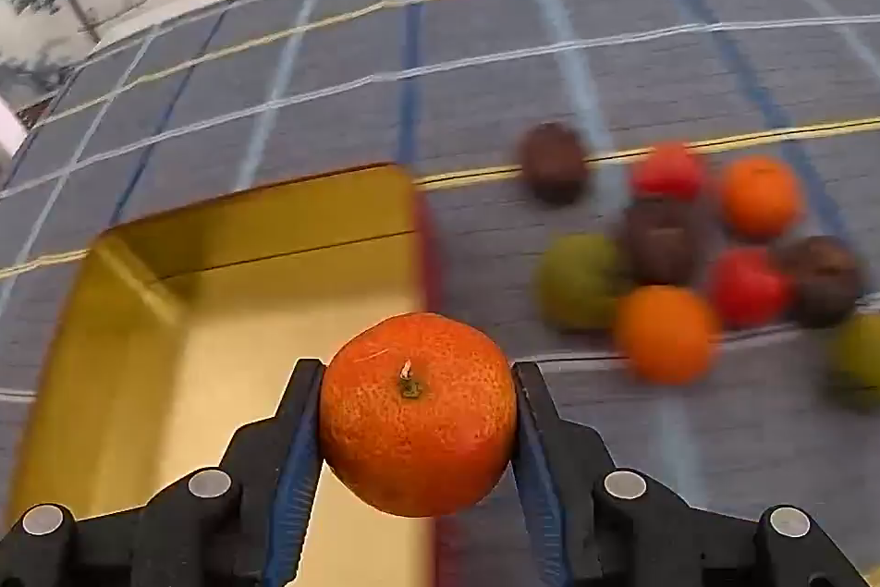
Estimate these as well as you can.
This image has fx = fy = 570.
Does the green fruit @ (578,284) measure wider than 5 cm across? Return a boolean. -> false
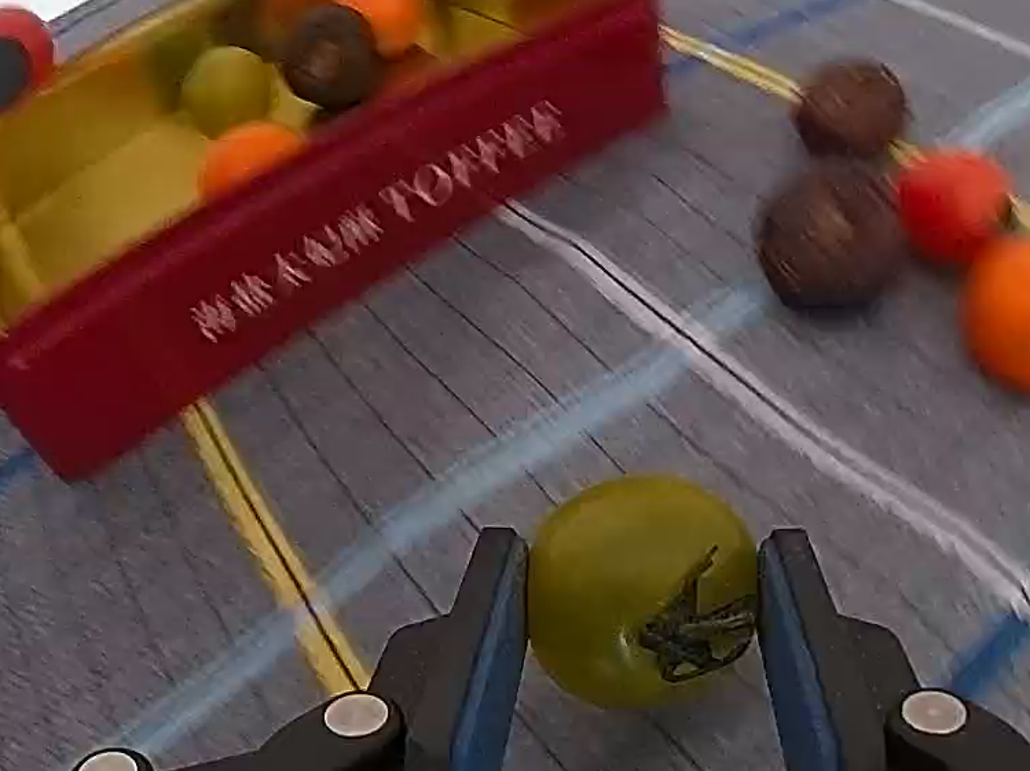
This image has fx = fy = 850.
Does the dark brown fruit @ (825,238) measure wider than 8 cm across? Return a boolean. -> false
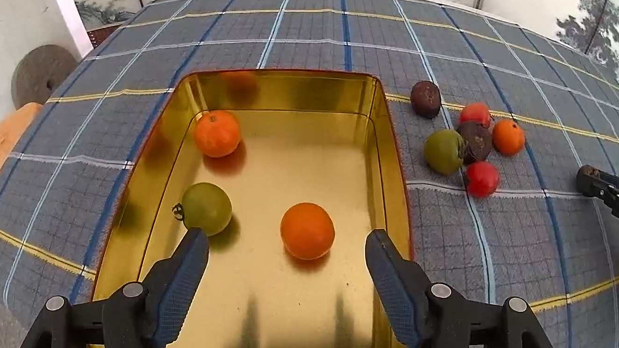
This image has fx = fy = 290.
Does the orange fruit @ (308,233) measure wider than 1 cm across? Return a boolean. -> true
